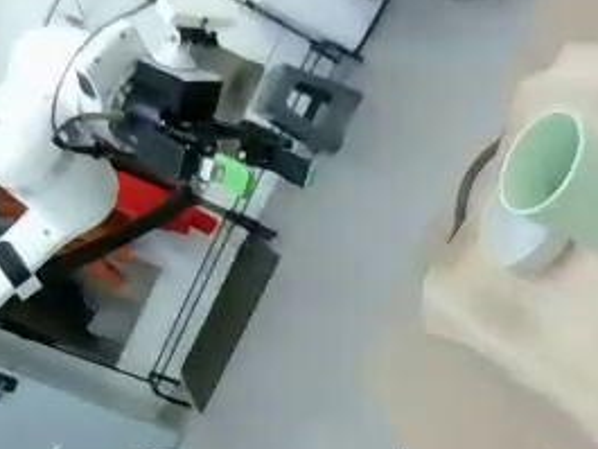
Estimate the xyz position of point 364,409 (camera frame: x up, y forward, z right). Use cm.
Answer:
(-61.4, 266.5, 21.9)

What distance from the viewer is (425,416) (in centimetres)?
87.2

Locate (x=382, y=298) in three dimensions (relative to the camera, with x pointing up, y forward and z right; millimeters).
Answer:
(-263, 2880, 297)

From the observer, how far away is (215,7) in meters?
4.322

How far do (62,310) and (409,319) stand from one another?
3621 millimetres

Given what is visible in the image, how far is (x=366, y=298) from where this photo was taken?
9.831 feet

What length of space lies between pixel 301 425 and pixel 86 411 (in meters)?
1.490

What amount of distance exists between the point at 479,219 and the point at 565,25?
0.875 feet

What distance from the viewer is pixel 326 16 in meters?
4.084

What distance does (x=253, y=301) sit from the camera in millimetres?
4021

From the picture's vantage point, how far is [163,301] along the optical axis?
4.451 meters

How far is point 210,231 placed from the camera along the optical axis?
14.632ft

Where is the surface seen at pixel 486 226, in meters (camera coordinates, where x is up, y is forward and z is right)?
(-0.001, 0.840, 0.196)

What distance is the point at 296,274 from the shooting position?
12.091 feet

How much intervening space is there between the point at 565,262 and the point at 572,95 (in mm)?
210

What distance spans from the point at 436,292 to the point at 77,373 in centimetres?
363.9

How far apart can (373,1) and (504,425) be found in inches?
142.72

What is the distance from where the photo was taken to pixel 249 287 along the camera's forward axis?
412.5 centimetres
